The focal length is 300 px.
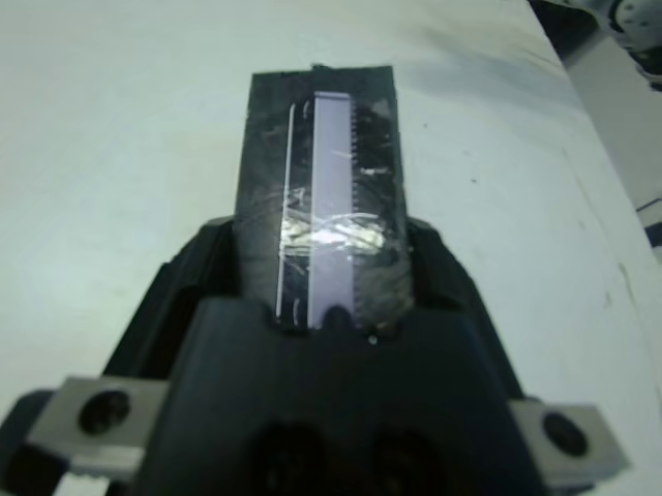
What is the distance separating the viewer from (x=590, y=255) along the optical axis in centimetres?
19.3

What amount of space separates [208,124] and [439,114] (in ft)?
0.54

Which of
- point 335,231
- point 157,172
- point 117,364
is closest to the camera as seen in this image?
point 117,364

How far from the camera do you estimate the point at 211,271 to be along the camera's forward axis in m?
0.08

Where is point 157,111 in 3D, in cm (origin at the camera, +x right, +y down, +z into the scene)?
(-8.4, -7.4, 16.2)

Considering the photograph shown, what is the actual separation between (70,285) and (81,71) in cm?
12.7

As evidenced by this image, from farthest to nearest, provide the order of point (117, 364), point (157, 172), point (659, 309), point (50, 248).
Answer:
1. point (659, 309)
2. point (157, 172)
3. point (50, 248)
4. point (117, 364)

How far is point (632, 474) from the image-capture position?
0.13 metres

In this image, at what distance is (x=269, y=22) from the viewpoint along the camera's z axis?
229 millimetres

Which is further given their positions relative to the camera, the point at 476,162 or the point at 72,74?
the point at 476,162

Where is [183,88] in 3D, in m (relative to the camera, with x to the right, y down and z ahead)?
(-0.076, -0.093, 0.174)

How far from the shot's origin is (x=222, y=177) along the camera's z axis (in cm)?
15.2

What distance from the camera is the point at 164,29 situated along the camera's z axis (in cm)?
19.6

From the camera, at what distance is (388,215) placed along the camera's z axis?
0.09 meters

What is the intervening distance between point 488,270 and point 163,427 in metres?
0.17

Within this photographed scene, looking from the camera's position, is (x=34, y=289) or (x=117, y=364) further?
(x=34, y=289)

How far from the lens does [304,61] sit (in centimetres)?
21.6

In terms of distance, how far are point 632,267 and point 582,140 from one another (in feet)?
0.42

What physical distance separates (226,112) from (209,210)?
0.07 meters

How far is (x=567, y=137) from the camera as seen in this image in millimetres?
257

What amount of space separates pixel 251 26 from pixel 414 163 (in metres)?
0.16

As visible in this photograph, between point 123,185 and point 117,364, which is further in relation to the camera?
point 123,185

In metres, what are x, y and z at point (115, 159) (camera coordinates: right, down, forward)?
(-0.094, -0.042, 0.142)
